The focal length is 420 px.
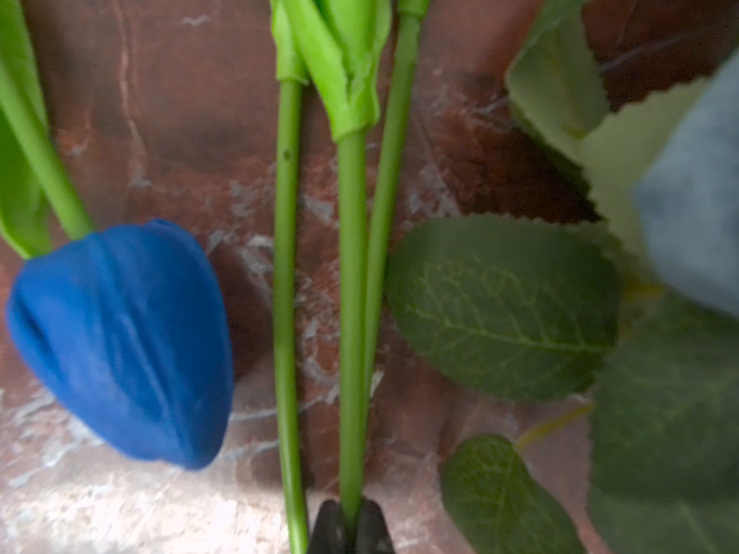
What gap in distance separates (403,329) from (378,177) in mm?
32

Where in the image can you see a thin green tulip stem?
(351,291)

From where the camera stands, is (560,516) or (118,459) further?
(118,459)

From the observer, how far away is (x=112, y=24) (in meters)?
0.087

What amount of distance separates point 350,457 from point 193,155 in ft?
0.226

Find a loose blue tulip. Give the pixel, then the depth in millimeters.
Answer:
(130,342), 66 millimeters

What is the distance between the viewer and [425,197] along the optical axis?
0.097 metres

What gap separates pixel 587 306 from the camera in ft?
0.241

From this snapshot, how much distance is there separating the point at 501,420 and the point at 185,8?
11.4cm

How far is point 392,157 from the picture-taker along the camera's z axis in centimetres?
9.2

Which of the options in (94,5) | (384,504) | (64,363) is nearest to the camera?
(64,363)

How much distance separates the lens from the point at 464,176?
0.098 m

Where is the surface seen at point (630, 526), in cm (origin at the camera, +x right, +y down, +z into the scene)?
(4.4, 3.9, 7.4)

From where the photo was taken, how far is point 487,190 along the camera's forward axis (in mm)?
98

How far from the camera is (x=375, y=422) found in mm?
104

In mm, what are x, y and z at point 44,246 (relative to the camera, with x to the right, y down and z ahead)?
(-69, -6, 86)

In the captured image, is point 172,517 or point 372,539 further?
point 172,517

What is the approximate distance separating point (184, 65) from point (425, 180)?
2.27 inches

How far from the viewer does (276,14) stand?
8.4cm
